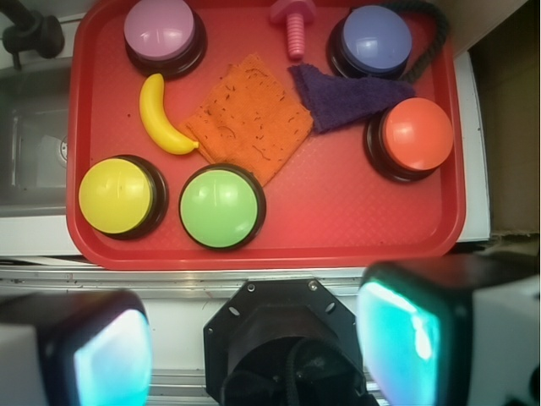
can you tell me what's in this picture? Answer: a red tray next to a sink holds five round colored buttons, a yellow toy banana, a pink toy bolt and orange and purple cloths, with parts of a gripper at the bottom of the view.
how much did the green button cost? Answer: i can't tell what it cost from a photo.
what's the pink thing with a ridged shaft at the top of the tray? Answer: it looks like a pink toy bolt or screw.
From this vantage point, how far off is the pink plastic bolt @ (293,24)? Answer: roughly 27.8 cm
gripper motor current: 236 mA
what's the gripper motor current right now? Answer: the gripper motor current is 236 mA.
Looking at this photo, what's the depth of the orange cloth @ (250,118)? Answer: roughly 27.6 cm
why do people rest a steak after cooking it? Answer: resting lets the juices settle back into the meat so less runs out when you cut it.
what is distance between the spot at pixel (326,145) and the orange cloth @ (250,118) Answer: roughly 8.4 cm
